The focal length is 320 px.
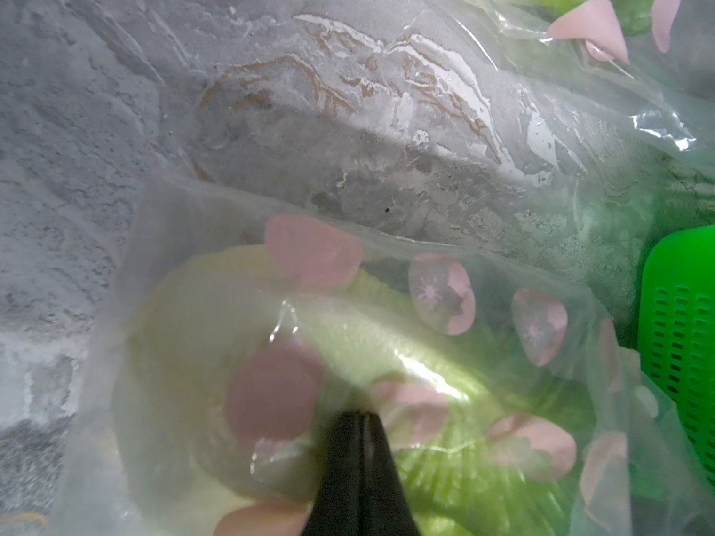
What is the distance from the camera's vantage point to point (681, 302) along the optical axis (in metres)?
0.213

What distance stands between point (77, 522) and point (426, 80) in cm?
23.3

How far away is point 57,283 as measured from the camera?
116mm

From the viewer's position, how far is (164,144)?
12.2cm

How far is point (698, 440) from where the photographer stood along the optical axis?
20.6cm

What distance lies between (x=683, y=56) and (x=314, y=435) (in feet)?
1.177

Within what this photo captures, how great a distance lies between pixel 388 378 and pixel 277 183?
89mm

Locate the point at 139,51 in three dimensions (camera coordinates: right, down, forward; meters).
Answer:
(-0.080, -0.075, 0.115)

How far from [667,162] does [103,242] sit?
14.32 inches

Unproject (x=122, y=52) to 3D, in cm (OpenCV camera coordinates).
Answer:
(-8.6, -7.4, 11.4)

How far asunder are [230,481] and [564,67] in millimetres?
259

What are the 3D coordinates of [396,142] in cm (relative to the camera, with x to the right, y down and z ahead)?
(2.0, -5.9, 15.6)

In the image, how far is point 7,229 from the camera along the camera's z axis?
0.359 ft

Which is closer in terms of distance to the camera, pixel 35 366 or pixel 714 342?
pixel 35 366

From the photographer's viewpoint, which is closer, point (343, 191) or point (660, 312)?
point (343, 191)

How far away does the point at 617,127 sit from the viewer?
21.3cm

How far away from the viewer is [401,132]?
0.512ft

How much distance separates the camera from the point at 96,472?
5.01 inches

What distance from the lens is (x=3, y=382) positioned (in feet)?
0.376

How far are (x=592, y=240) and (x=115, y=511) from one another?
0.295m

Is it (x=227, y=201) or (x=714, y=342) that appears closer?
(x=227, y=201)

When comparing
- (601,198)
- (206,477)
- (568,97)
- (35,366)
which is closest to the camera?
(206,477)

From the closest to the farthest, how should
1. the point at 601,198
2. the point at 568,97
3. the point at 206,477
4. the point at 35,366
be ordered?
the point at 206,477 < the point at 35,366 < the point at 568,97 < the point at 601,198
